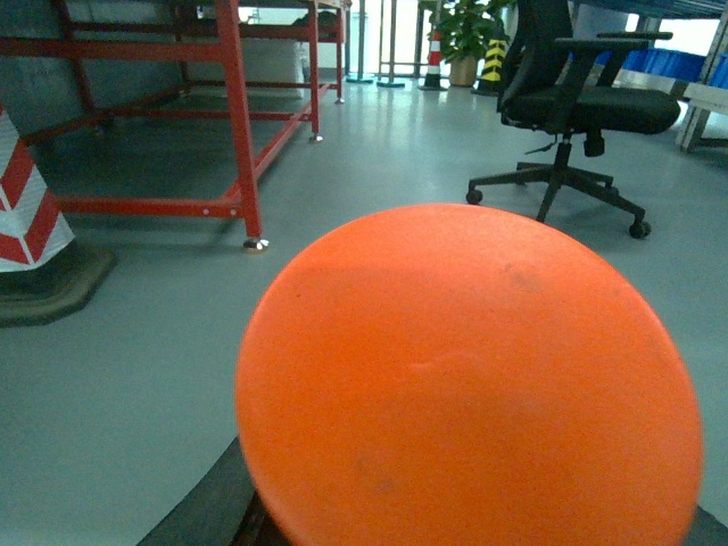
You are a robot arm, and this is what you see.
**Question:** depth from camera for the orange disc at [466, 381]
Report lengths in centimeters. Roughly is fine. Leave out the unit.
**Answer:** 6

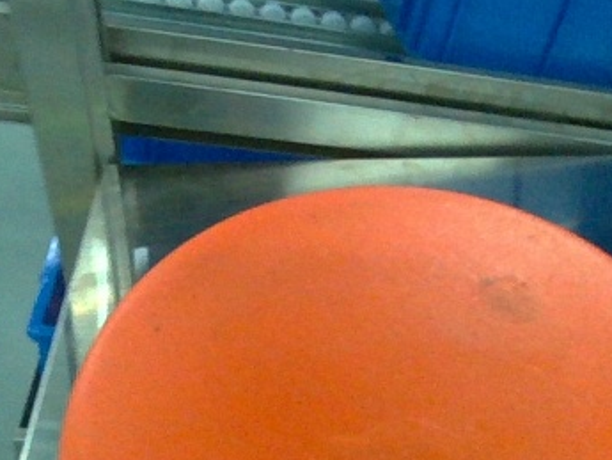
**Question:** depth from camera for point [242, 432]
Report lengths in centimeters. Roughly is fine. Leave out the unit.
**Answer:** 7

